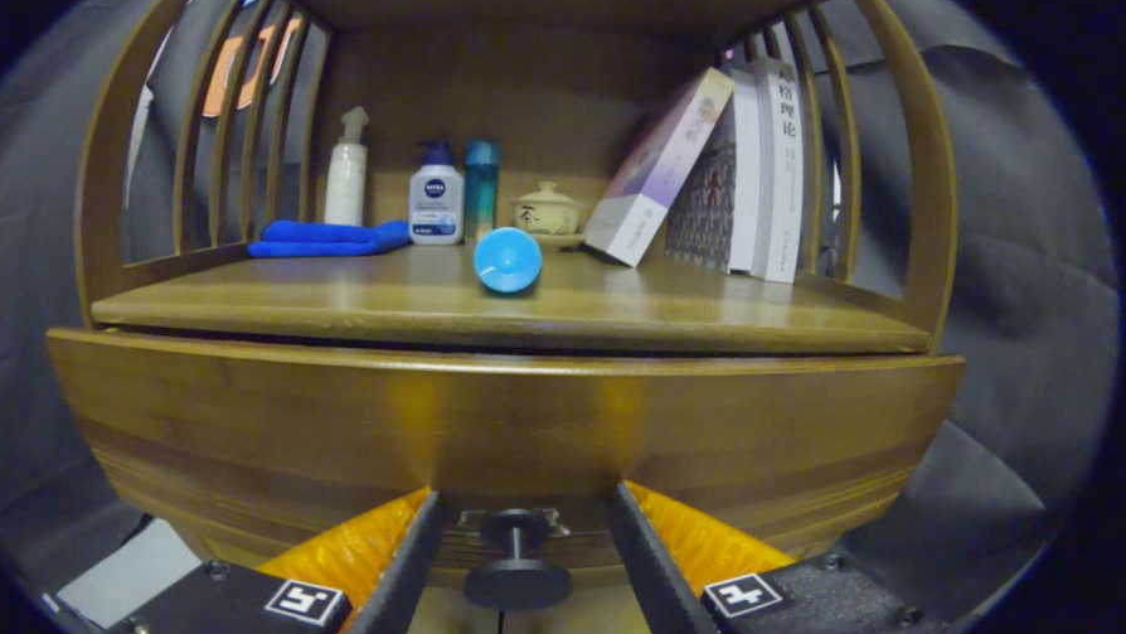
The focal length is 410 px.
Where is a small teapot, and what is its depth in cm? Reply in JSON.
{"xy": [543, 211], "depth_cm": 39.8}
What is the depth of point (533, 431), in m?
0.135
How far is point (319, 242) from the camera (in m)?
0.331
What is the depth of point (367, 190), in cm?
45.9
